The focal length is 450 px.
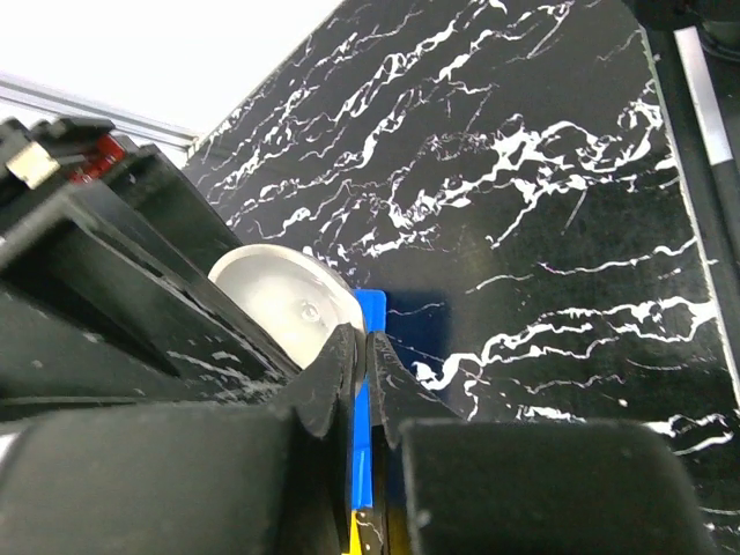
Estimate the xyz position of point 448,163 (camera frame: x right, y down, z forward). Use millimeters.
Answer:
(62, -95, 363)

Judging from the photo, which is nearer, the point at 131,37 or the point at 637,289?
the point at 637,289

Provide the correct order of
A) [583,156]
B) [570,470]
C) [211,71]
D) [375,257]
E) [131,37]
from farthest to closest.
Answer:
[211,71] > [131,37] > [375,257] > [583,156] > [570,470]

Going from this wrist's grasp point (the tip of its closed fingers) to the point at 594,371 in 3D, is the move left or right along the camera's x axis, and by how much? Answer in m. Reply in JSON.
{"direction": "right", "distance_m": 0.137}

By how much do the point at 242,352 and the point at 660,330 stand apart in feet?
0.761

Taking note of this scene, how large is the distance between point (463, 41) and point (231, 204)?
394 millimetres

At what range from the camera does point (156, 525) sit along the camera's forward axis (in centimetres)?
2.9

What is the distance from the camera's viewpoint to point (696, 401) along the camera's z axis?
234 millimetres

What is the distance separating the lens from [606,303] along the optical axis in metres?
0.269

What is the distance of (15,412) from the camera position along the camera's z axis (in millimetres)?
109

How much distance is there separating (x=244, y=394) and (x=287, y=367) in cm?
1.5

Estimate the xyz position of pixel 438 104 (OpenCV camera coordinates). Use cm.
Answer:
(5.6, -14.7, 37.3)

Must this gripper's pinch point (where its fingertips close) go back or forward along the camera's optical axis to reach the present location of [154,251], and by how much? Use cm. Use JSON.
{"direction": "back", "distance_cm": 4.6}

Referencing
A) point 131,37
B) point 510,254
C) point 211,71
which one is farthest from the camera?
point 211,71

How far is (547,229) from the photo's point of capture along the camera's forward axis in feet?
0.982

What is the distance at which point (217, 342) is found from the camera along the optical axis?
12.2cm

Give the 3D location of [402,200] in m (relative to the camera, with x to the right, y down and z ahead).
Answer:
(0.027, -0.071, 0.396)

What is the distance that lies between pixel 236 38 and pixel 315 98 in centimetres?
20.2

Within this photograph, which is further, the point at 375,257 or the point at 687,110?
the point at 375,257

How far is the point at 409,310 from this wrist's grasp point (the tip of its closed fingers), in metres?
0.235

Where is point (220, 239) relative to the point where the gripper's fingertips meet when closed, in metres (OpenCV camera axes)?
(-0.065, -0.038, 0.049)

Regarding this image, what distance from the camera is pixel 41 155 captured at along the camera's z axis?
0.353 ft

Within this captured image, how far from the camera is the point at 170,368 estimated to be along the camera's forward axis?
12.2 cm

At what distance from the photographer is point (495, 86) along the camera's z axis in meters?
0.336

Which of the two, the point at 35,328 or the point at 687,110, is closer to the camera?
the point at 35,328

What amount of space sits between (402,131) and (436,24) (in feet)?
0.300

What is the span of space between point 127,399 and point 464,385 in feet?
0.854
